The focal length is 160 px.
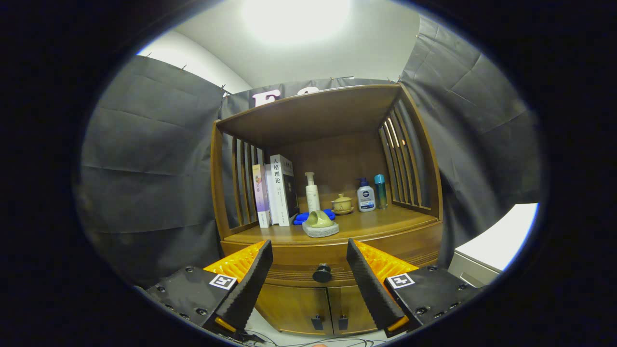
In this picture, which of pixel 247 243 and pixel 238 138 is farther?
pixel 238 138

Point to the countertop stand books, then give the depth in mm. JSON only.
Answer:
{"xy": [277, 190], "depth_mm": 512}

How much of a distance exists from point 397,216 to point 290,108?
1.478 ft

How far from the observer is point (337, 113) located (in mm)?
456

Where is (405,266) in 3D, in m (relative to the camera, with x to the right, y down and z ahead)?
(0.068, 0.072, 0.082)

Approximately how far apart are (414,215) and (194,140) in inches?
47.52

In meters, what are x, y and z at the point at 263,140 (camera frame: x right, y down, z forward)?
(-0.198, -0.186, 0.616)

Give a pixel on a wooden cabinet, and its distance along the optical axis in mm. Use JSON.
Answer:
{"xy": [332, 144], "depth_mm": 673}

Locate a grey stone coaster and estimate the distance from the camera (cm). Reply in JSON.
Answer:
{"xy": [320, 230], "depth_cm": 32.6}

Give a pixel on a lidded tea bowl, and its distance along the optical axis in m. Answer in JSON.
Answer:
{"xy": [342, 203], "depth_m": 0.552}

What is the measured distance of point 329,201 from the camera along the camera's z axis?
65.0 centimetres

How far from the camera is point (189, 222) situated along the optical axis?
656mm

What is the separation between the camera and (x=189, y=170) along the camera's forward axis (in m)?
0.749

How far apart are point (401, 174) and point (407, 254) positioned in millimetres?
311

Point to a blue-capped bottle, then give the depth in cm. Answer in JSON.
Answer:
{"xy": [366, 195], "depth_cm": 54.0}

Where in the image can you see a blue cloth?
(304, 217)

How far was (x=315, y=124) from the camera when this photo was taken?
20.44 inches

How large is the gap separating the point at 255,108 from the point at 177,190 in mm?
711

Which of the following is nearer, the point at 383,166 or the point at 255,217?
the point at 255,217

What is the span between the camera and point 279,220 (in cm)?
49.8

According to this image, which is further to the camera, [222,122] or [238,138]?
[238,138]

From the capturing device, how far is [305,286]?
268mm

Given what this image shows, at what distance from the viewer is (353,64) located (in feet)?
4.874
